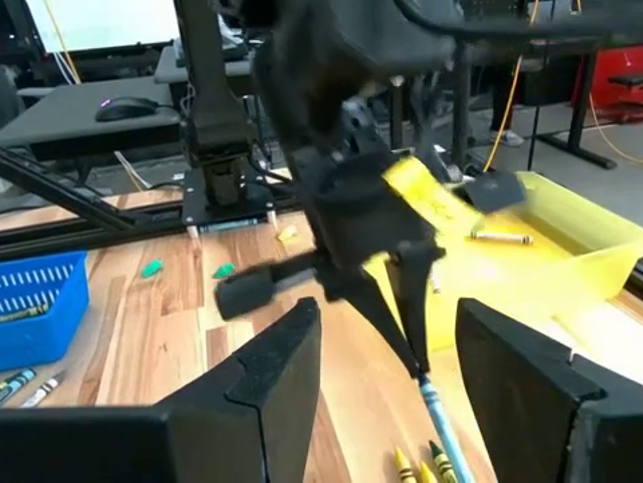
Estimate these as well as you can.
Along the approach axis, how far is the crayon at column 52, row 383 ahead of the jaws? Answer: 0.208 m
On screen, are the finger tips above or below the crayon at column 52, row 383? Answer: above
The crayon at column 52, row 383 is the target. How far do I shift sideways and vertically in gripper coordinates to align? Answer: left: 0.270 m / down: 0.188 m
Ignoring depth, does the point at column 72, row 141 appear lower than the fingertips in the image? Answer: no
